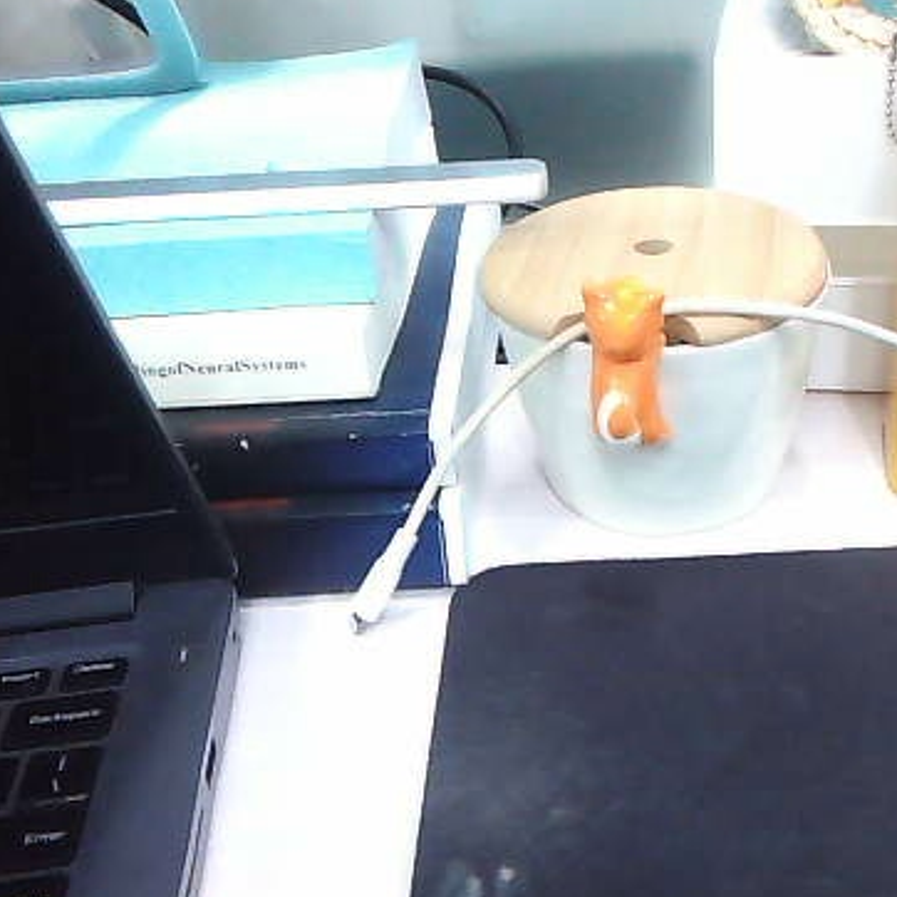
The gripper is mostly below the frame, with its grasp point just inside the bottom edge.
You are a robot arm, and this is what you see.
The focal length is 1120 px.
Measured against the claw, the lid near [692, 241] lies right.
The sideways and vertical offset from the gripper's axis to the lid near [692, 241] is 3.2 cm right and 4.2 cm down.
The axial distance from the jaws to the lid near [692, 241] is 26.1 cm.
